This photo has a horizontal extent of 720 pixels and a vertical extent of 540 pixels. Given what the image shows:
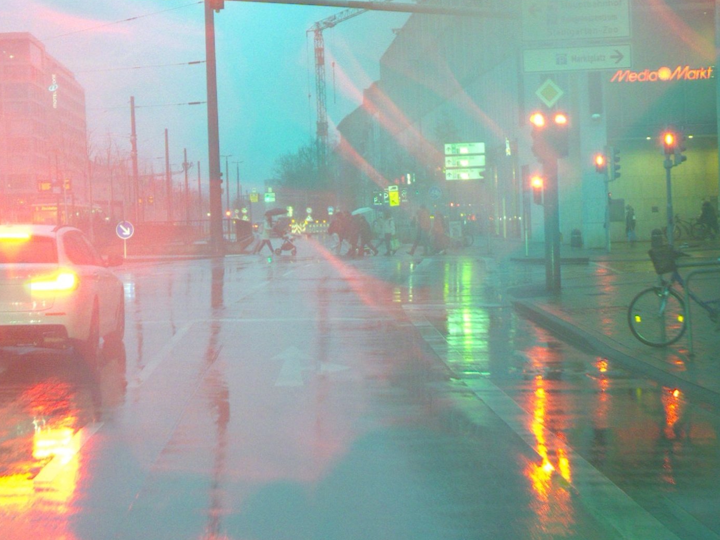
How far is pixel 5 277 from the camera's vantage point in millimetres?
18298

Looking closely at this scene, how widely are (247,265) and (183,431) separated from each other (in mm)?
43956

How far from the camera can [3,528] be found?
59.6ft

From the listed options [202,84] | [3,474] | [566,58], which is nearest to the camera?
[3,474]

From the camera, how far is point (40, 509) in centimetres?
1826

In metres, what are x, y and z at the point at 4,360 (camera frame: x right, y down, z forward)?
(-3.65, 0.93, 18.29)

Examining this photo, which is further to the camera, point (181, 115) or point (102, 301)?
point (181, 115)

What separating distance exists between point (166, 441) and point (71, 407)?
1046 mm

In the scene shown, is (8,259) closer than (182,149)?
Yes

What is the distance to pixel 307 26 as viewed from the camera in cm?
3307

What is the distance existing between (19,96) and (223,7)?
14861mm

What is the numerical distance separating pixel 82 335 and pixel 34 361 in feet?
1.81

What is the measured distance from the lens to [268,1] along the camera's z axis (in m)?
32.9

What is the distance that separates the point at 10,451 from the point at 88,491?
2.99ft

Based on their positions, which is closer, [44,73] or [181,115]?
[44,73]

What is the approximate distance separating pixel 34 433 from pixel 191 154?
44217 mm

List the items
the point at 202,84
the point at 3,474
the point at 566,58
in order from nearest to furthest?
the point at 3,474, the point at 566,58, the point at 202,84

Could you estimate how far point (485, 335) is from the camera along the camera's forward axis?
79400mm

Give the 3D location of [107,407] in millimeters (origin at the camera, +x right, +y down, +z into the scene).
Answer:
(-2645, 1429, 18656)

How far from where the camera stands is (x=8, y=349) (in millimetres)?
18334

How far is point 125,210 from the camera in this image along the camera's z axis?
61.9 m

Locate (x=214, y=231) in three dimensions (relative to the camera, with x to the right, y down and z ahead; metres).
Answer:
(-5.07, -1.35, 62.15)

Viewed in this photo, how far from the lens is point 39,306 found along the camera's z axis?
1830 cm
